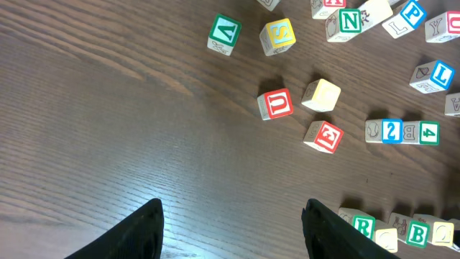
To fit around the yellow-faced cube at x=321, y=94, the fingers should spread 0.039 metres.
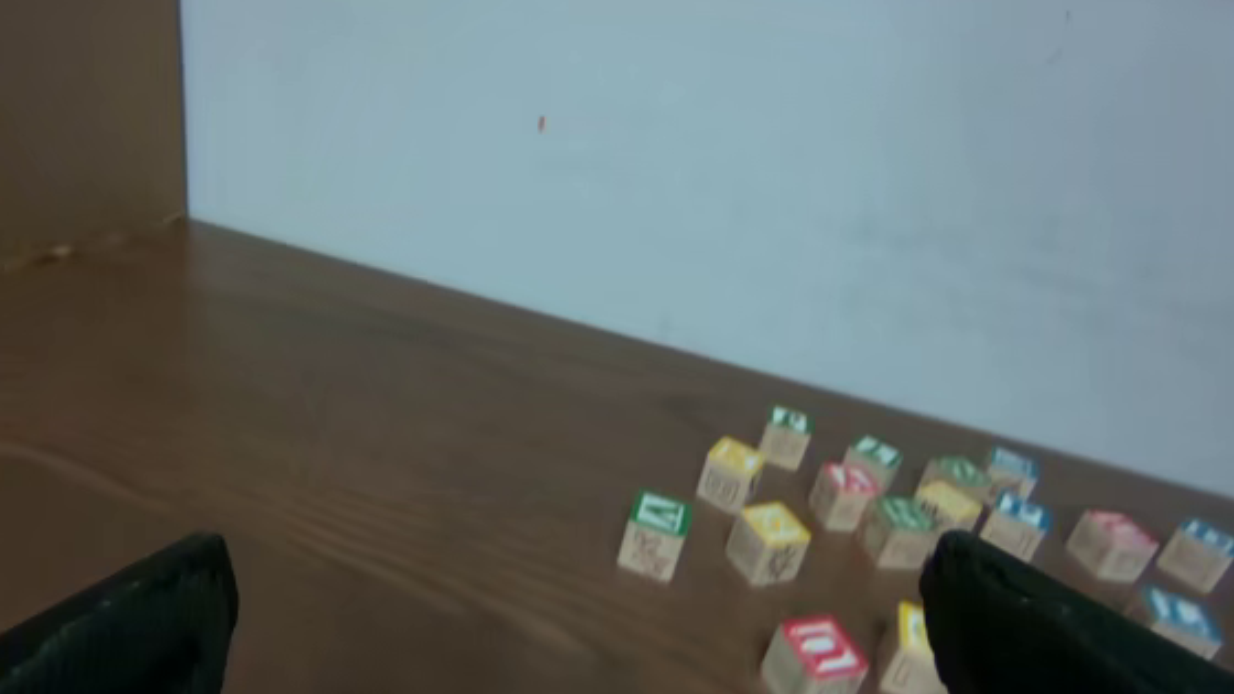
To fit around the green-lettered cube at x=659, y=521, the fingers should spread 0.029 metres.
